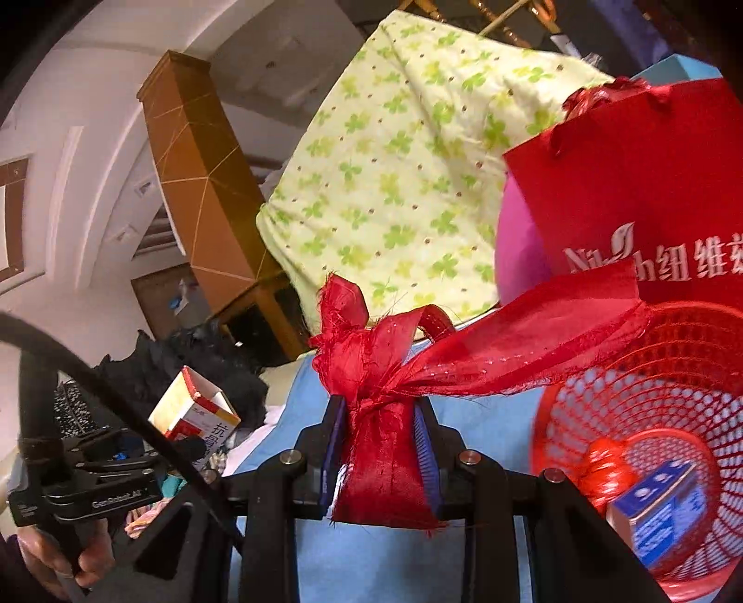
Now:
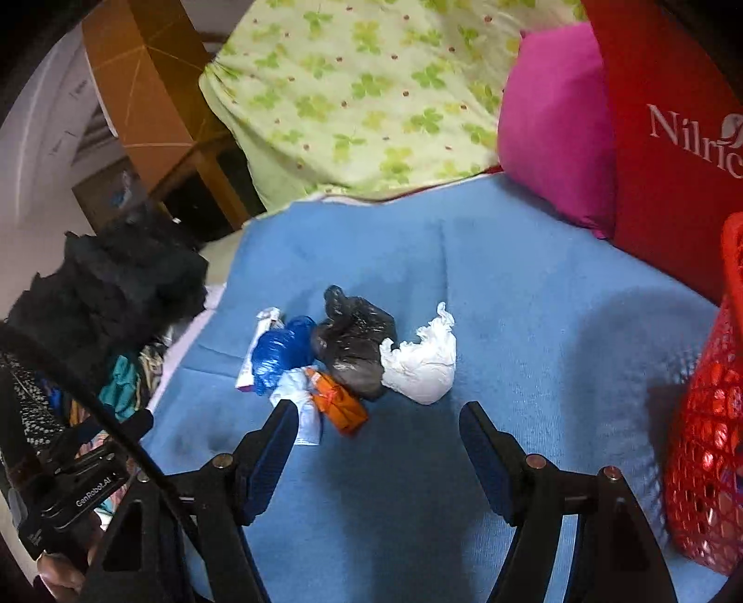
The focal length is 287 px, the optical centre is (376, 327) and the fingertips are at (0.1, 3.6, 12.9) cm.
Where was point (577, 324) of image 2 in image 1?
[525, 430]
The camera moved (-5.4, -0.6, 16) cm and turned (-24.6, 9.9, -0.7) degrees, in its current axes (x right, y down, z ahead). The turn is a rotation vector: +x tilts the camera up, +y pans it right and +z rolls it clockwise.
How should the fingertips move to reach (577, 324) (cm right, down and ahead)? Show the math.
Same point in image 1: (525, 430)
Lens distortion: too large to triangulate
Estimated depth ≈ 21.2 cm
Right of the camera ≈ 18.1 cm
Down from the camera ≈ -0.3 cm
From the fingertips = (right, down, depth) - fingertips = (18.1, -0.3, 21.2) - (0.1, 3.6, 12.9) = (18.0, -3.9, 8.3) cm
Between the fingers? no
